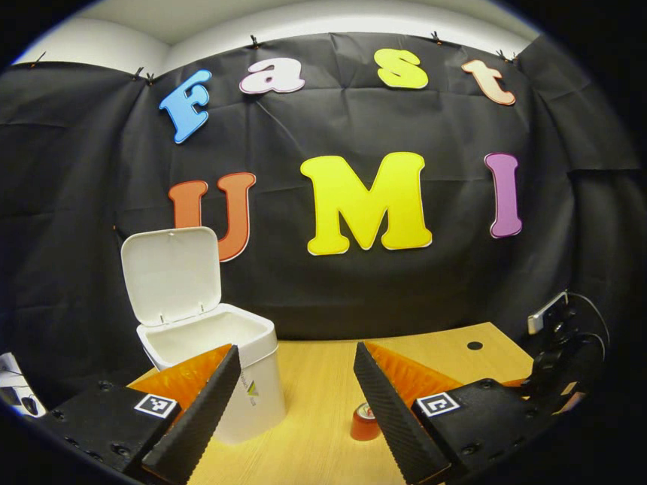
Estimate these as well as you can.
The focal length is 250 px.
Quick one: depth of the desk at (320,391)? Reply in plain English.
Measured from the camera, the desk at (320,391) is 45.7 centimetres away.

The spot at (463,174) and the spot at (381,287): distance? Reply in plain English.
Straight-line distance, the spot at (463,174) to the spot at (381,287): 44.7 centimetres.

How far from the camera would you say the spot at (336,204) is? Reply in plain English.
Along the camera's viewing axis, the spot at (336,204) is 64.0 centimetres out.

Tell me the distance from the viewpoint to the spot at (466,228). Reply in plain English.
The distance between the lens and the spot at (466,228) is 60.9 centimetres.

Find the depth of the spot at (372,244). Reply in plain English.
In camera coordinates, the spot at (372,244) has a depth of 64.5 centimetres.

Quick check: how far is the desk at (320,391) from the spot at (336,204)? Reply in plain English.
The spot at (336,204) lies at a distance from the desk at (320,391) of about 53.8 centimetres.

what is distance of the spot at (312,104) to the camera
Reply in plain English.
In this image, the depth of the spot at (312,104) is roughly 61.9 centimetres.

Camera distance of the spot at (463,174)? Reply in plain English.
The camera sees the spot at (463,174) at a depth of 59.1 centimetres.

